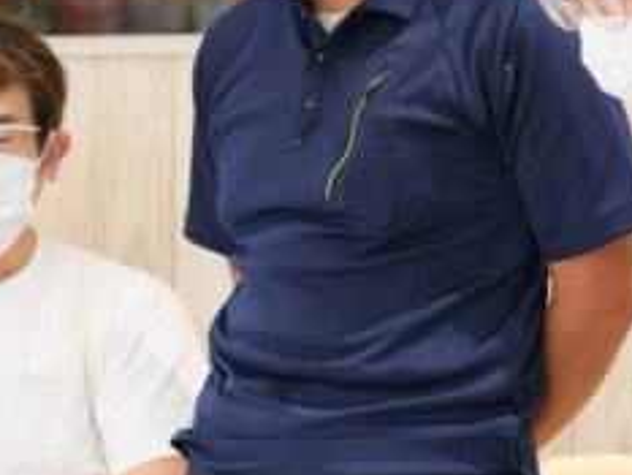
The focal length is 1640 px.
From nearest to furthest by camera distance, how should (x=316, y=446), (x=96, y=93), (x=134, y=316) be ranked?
1. (x=316, y=446)
2. (x=134, y=316)
3. (x=96, y=93)

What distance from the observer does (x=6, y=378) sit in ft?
7.15

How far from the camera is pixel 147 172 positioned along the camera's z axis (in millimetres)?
2680

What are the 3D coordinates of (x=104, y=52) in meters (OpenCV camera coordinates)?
(-0.34, -0.30, 2.71)

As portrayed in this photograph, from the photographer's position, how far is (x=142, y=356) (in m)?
2.16

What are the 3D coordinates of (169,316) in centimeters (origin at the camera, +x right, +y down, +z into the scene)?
(-19, 11, 222)

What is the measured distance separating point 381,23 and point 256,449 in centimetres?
45

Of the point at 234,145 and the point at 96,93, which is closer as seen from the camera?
the point at 234,145

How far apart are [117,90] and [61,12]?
175 mm

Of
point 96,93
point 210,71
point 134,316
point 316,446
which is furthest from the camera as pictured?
point 96,93

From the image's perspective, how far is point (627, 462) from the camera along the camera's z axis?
7.19 feet

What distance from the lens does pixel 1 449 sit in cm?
216

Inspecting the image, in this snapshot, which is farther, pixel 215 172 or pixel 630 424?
pixel 630 424

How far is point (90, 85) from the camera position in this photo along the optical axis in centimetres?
271

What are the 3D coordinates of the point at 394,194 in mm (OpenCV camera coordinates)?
(77, -42, 1603)

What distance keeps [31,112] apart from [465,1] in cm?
80

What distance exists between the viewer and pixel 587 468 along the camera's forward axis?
2.19 m

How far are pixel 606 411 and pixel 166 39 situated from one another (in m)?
0.92

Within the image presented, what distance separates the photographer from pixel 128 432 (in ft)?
6.92

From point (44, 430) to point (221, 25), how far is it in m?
0.62

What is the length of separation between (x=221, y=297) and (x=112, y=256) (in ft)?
0.63

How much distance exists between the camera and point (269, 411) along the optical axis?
5.34ft

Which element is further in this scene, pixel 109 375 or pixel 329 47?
pixel 109 375
